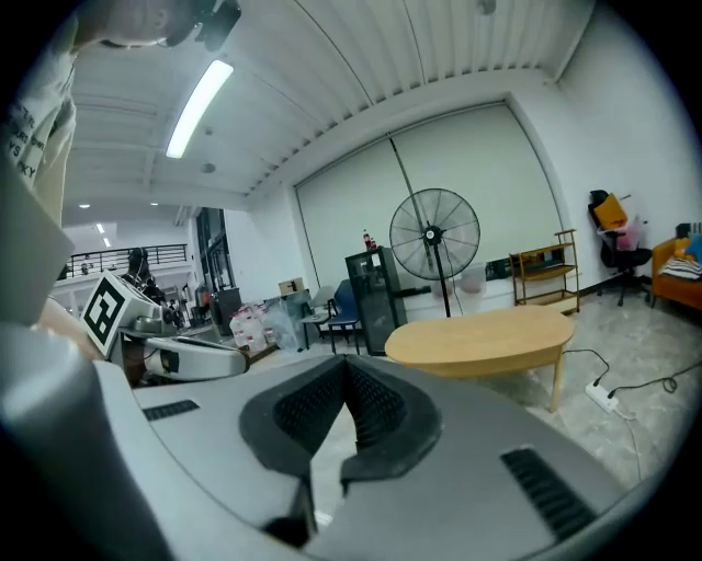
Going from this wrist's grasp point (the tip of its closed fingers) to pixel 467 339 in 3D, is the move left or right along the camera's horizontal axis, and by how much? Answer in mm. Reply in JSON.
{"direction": "right", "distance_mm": 606}

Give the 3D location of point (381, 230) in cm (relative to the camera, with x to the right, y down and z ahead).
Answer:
(43.9, -61.4, 214.6)

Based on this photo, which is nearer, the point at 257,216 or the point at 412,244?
the point at 412,244

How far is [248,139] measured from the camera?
163.4 cm

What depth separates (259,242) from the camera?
3038 millimetres

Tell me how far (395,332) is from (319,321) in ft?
3.726

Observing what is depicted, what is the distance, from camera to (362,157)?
2.080m

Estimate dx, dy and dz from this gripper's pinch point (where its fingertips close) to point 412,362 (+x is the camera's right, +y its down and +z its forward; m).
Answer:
(0.301, 0.338, 0.569)

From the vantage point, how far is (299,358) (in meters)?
1.934

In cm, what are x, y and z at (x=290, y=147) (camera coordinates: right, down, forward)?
(-88.9, -197.8, 207.6)

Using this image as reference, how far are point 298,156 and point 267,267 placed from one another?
2.071 m

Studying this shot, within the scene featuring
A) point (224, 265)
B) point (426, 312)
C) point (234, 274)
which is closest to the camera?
point (426, 312)

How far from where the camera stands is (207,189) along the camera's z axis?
2.173 metres

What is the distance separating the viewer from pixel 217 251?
4.652 meters

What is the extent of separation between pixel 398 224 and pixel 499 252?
131.6cm

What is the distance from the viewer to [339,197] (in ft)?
7.707

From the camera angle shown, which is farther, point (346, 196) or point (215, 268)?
point (215, 268)

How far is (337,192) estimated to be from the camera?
7.708 ft

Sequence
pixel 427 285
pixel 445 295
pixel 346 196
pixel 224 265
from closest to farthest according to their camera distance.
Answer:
pixel 445 295
pixel 427 285
pixel 346 196
pixel 224 265

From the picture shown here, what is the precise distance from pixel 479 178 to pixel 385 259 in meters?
1.576

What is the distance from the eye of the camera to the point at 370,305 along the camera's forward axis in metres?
1.566

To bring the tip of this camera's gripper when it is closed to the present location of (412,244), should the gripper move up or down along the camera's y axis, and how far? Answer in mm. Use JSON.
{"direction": "up", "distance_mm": 339}

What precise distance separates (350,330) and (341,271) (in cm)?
90.0

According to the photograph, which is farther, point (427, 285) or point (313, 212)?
point (313, 212)

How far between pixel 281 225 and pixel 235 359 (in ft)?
9.574

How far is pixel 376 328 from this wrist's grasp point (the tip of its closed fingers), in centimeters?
155.8

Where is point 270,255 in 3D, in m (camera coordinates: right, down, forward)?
(-1.461, -0.386, 2.921)
